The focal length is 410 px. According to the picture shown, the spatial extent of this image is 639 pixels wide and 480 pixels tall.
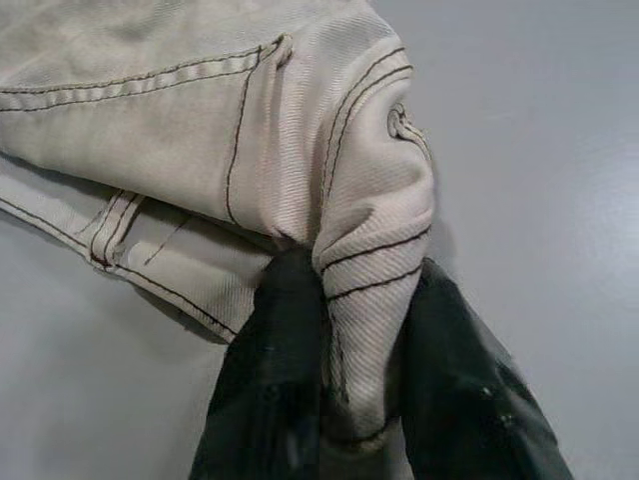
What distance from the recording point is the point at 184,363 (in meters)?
0.10

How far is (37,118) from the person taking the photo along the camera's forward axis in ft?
0.44

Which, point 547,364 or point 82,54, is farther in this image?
point 82,54

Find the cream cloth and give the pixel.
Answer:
[365, 300]

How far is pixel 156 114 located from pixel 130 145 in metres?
0.01

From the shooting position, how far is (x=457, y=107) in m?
0.13

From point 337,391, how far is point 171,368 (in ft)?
0.18

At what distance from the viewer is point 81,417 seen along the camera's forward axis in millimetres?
105

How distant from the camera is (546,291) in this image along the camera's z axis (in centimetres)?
9.7

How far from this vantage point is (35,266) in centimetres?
12.9

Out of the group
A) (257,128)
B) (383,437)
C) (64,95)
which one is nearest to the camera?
(383,437)

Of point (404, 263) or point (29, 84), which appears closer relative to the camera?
point (404, 263)

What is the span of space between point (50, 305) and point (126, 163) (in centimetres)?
4.9

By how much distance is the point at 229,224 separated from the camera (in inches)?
4.45

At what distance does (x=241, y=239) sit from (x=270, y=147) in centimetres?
2.9

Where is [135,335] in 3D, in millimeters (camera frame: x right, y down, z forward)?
(-51, 26, 112)

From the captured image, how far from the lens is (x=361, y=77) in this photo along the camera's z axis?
3.65 inches

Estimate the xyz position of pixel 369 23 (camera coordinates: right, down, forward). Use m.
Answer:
(0.012, -0.054, 0.101)
